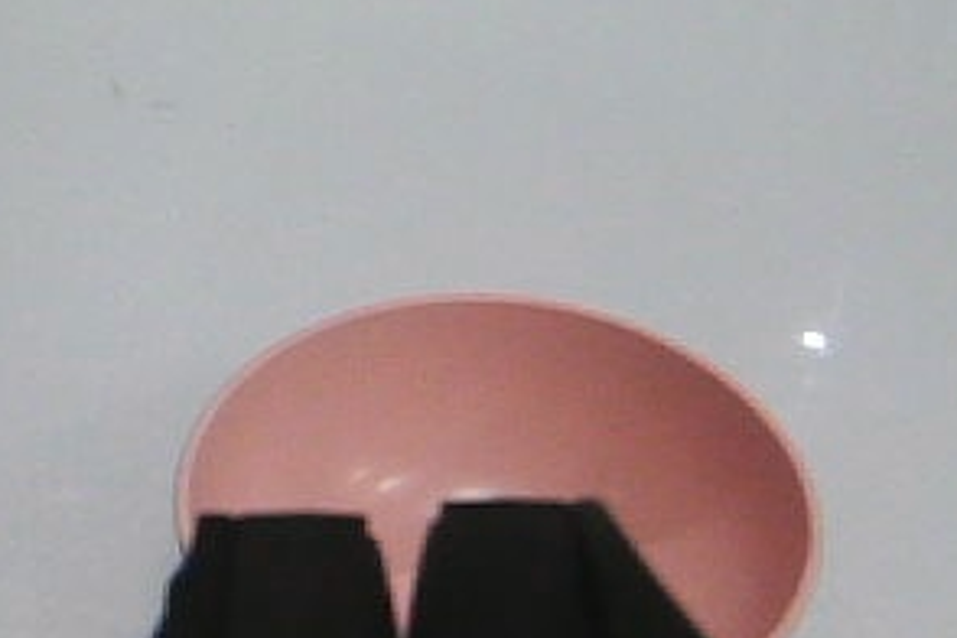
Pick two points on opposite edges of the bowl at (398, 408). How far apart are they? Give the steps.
Physical size ≈ 13.3 cm
Edge pixels: (202, 413), (815, 516)
Size in the image = √((815 - 202)² + (516 - 413)²) = 622 px
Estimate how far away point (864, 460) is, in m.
0.433
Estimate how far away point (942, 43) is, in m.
0.646
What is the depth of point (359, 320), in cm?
39.1
